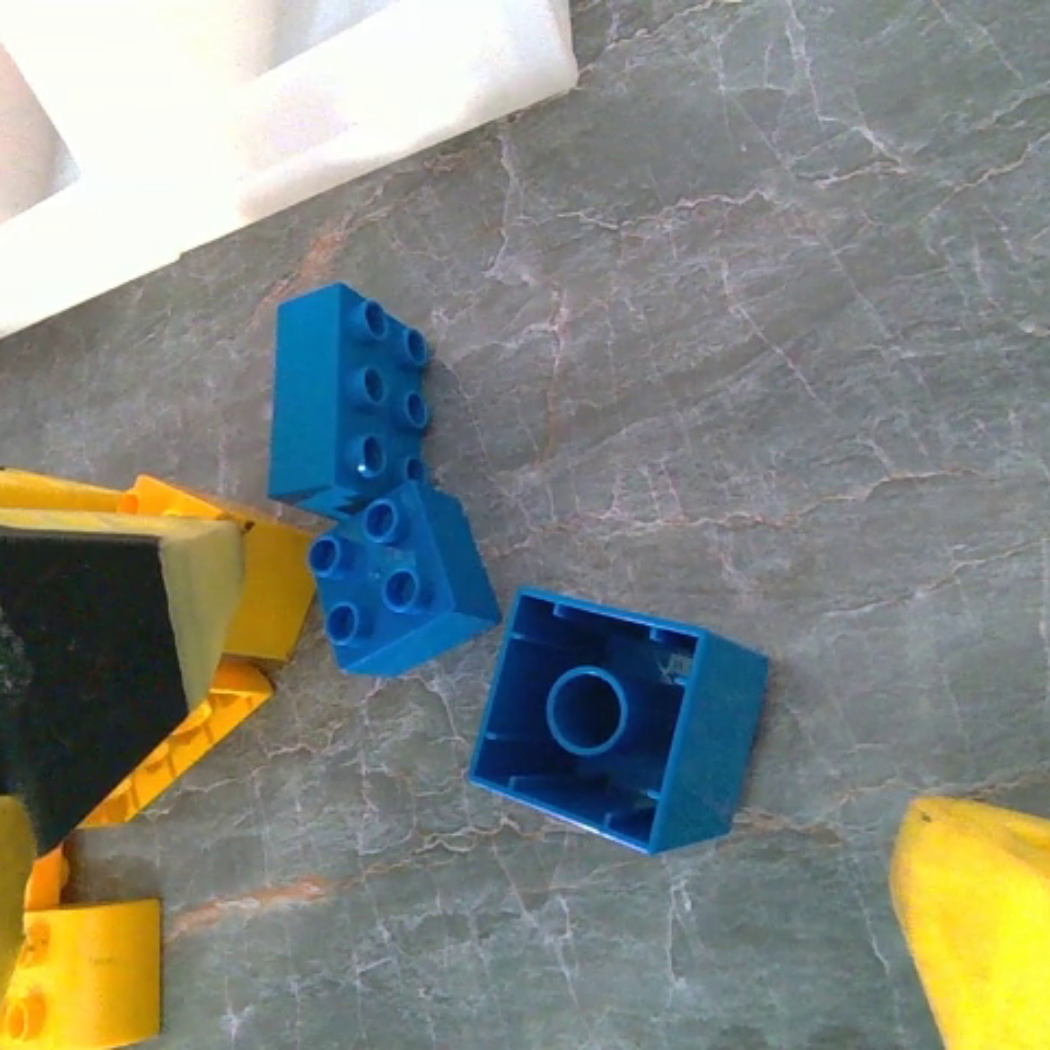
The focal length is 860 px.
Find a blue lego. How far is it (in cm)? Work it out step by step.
Location: (353, 414)
Opposite edges: (347, 515), (356, 292)
Size in the image = sqrt((356 - 347)^2 + (515 - 292)^2) = 223 px
True size ≈ 5.0 cm
Distance = focal length * true size / size in the image = 860 * 5.0 / 223 = 19.3 cm
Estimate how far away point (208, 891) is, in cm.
21.2
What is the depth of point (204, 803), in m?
0.220
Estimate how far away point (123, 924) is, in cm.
21.3
